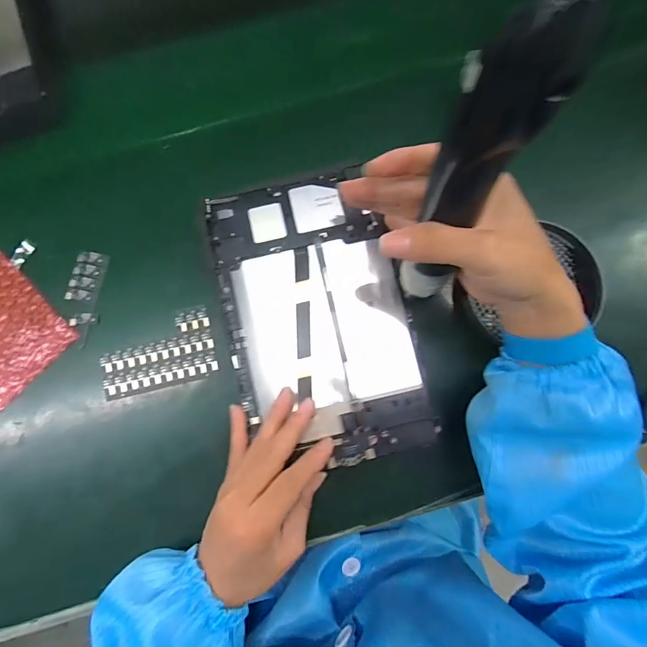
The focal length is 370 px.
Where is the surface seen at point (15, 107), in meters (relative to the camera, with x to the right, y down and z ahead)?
(-0.283, -0.199, 0.342)

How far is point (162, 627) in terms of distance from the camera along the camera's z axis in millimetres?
237

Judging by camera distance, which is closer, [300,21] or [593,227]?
[300,21]

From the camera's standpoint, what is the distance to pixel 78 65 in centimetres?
36.0

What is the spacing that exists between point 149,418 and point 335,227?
0.231 m

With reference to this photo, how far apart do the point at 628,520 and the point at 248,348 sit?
30.1 centimetres

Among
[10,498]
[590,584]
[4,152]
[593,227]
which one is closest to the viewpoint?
[590,584]

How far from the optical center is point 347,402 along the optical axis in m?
0.298

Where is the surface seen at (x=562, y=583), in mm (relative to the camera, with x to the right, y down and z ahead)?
(164, 178, 255)

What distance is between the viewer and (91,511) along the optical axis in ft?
1.031

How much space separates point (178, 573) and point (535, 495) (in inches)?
10.03

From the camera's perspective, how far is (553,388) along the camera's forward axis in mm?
241

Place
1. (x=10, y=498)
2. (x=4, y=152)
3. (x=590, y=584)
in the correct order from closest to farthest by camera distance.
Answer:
(x=590, y=584)
(x=10, y=498)
(x=4, y=152)

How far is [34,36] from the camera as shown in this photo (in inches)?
14.37

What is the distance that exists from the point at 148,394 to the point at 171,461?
0.060 metres

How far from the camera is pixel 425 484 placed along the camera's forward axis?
1.361 ft

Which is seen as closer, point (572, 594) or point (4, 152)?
point (572, 594)

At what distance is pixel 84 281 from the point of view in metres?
0.335

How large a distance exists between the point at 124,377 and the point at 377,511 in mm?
308

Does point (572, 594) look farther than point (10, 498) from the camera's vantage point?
No

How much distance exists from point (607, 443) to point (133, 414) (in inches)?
14.11

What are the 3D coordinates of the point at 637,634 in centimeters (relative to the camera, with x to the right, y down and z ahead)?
(18.0, 17.7, 21.2)

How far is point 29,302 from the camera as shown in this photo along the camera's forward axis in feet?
1.080
